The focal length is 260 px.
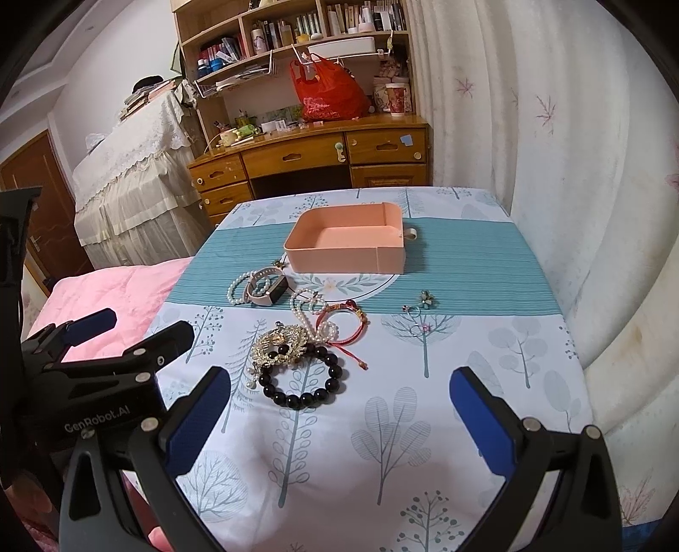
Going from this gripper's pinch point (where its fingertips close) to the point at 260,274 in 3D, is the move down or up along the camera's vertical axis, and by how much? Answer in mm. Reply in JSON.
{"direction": "up", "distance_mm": 65}

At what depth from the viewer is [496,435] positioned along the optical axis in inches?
2.59

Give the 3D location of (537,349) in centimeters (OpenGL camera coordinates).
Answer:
(23.8, -6.8, -24.1)

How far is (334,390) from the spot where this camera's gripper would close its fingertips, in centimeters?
14.4

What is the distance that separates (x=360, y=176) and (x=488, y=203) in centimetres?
70.2

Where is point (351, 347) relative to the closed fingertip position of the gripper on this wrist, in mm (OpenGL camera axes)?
(13, -27, -166)

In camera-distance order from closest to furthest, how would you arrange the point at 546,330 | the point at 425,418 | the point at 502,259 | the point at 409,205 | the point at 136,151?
1. the point at 425,418
2. the point at 546,330
3. the point at 502,259
4. the point at 409,205
5. the point at 136,151

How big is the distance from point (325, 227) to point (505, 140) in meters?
0.448

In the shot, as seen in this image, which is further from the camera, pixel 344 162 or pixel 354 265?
pixel 344 162

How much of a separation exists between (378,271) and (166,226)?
55.80 inches

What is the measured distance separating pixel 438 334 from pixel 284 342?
0.600 ft

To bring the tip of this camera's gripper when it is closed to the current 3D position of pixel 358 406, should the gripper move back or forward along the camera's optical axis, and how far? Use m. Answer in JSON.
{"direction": "forward", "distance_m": 0.116}

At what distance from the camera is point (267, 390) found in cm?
26.1

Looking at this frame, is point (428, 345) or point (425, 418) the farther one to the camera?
point (428, 345)

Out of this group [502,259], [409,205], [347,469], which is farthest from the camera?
[409,205]

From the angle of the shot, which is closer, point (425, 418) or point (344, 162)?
point (425, 418)

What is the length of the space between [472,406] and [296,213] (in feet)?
1.745

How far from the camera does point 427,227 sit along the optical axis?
1.430 ft

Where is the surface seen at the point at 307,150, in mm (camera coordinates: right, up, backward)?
(-138, 616, -998)

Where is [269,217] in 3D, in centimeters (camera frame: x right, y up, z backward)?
(-15.9, 17.2, -56.1)

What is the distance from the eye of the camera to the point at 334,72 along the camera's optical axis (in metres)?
0.841

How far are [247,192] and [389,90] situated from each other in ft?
2.799

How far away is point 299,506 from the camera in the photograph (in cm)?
17.9

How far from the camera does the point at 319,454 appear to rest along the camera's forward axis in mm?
215

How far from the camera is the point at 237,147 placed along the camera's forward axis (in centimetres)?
102.6

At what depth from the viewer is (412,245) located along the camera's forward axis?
407 millimetres

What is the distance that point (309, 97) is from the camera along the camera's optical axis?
3.097 ft
